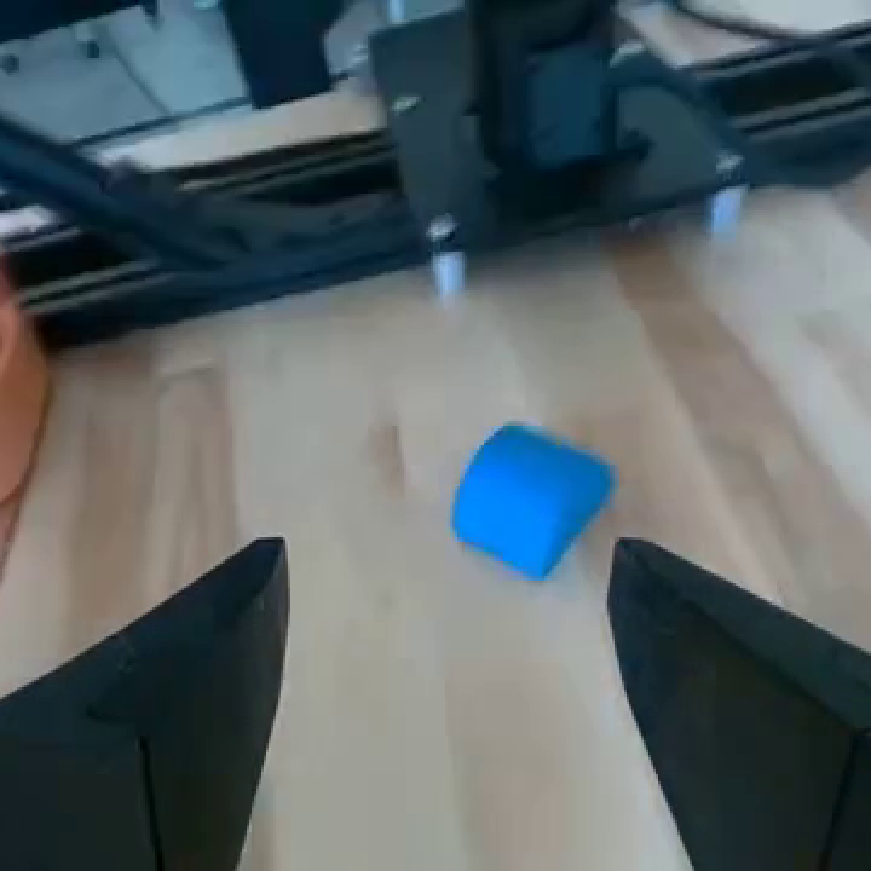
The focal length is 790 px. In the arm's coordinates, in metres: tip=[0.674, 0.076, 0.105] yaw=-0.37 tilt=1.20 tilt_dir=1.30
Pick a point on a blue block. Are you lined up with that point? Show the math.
Blue block: at (528, 504)
Spot straight below the gripper: (522, 834)
Offset right in the picture ≈ 0.013 m
Offset up in the picture ≈ 0.076 m
Picture right, in the arm's axes = (cos(yaw), sin(yaw)) = (cos(-0.37), sin(-0.37)) = (0.932, -0.362)
Picture up, in the arm's axes = (-sin(yaw), cos(yaw)) = (0.362, 0.932)
Move = offset right × picture right + offset up × picture up = 0.013 × (0.932, -0.362) + 0.076 × (0.362, 0.932) = (0.040, 0.066) m
Goal = tip + move = (0.674, 0.076) + (0.040, 0.066) = (0.714, 0.142) m
Length of the move = √(0.040² + 0.066²) = 0.077 m
Lined up (within 0.02 m)? 0.077 ≥ 0.02, so no
